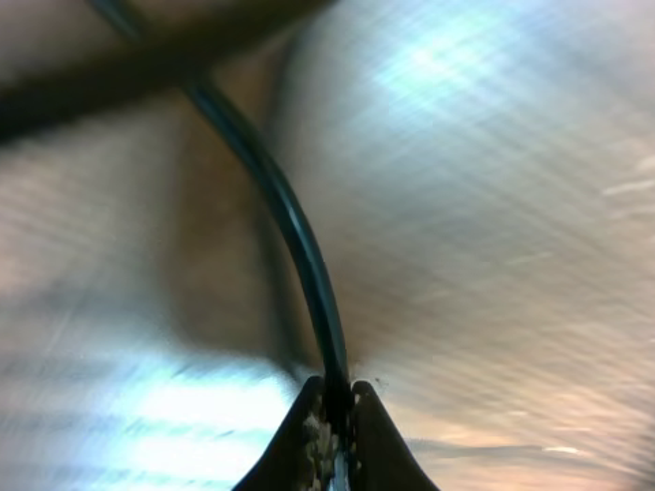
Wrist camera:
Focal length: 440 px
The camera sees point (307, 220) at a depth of 9.4 centimetres.
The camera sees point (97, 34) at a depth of 8.0 centimetres.
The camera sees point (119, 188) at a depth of 8.9 centimetres.
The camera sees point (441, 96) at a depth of 8.8 centimetres.
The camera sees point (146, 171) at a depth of 8.8 centimetres.
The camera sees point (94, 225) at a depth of 9.1 centimetres.
